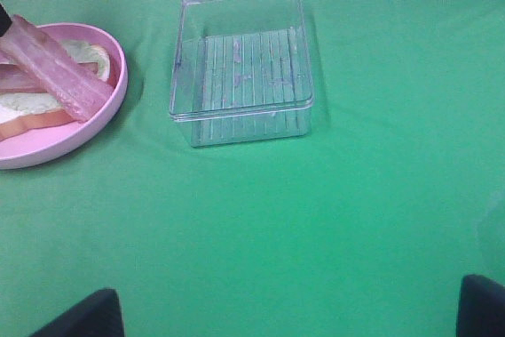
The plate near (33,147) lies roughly 41.8 centimetres from the fingertips.
